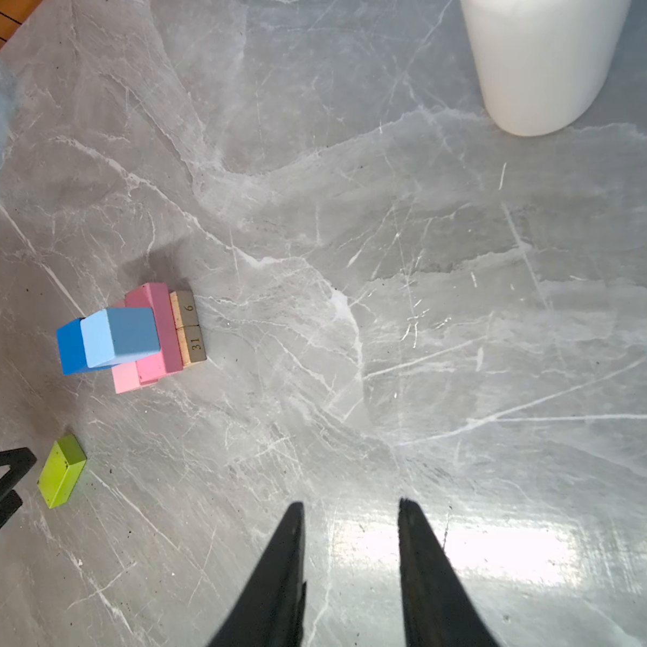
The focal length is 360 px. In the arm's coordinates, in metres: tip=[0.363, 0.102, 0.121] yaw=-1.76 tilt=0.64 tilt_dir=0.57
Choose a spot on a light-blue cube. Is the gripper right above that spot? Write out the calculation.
Light-blue cube: at (118, 331)
Spot straight below the gripper: (443, 412)
Gap right in the image ≈ -0.184 m
Gap up in the image ≈ 0.039 m
Image right, in the arm's axes = (cos(yaw), sin(yaw)) = (cos(-1.76), sin(-1.76)) = (-0.188, -0.982)
Image up, in the arm's axes = (-sin(yaw), cos(yaw)) = (0.982, -0.188)
Move = gap right * image right + gap up * image up = -0.184 * (-0.188, -0.982) + 0.039 * (0.982, -0.188) = (0.073, 0.173) m
Target = tip + move = (0.363, 0.102) + (0.073, 0.173) = (0.436, 0.275) m
Distance to move = sqrt(0.073^2 + 0.173^2) = 0.188 m
Lined up (within 0.02 m)? 0.188 >= 0.02, so no
